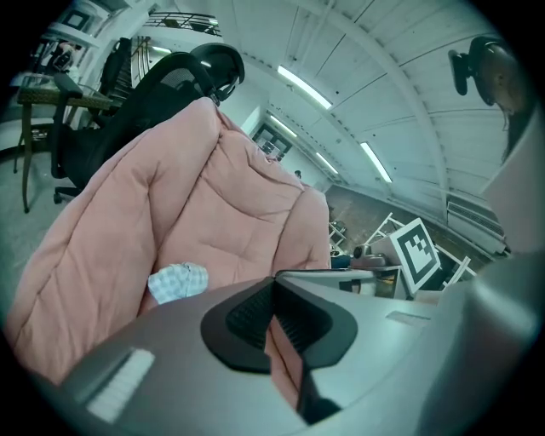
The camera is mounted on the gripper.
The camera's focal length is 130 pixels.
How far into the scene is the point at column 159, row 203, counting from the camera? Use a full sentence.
The photo places the point at column 159, row 203 at a depth of 8.9 in.
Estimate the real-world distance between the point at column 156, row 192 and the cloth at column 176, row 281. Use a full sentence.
The estimated distance from the cloth at column 176, row 281 to the point at column 156, row 192 is 7.7 in.
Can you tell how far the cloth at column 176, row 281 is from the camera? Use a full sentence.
The scene depth at the cloth at column 176, row 281 is 8.6 in.
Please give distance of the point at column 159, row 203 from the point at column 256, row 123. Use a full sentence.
The point at column 159, row 203 and the point at column 256, row 123 sit about 231.5 in from each other.
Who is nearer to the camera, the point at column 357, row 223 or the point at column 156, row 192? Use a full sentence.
Between the point at column 357, row 223 and the point at column 156, row 192, the lens is nearest to the point at column 156, row 192.
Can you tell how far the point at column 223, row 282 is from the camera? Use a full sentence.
In camera coordinates, the point at column 223, row 282 has a depth of 14.1 in.
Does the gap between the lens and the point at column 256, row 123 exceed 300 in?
no
